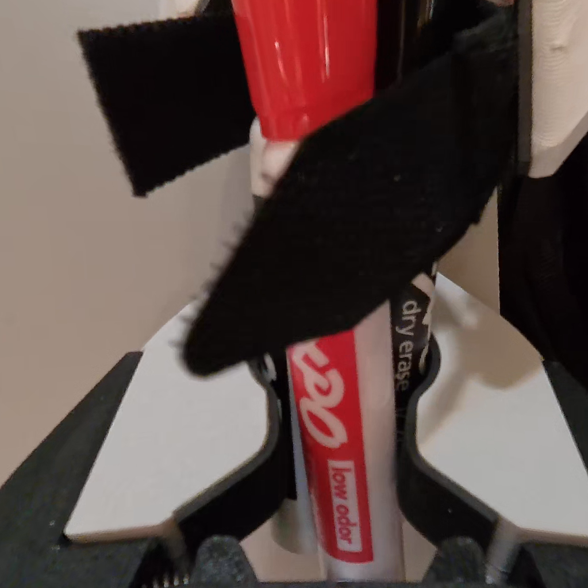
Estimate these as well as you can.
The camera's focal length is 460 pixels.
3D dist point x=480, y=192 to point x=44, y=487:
7.5 cm
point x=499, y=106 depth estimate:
5.8 cm
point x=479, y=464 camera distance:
6.8 cm
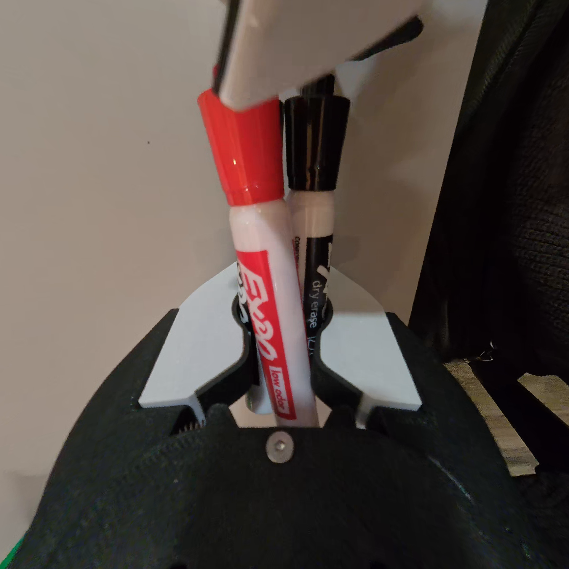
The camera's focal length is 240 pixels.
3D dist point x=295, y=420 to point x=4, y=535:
38.8 cm
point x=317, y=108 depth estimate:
6.2 cm
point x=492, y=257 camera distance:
19.5 cm
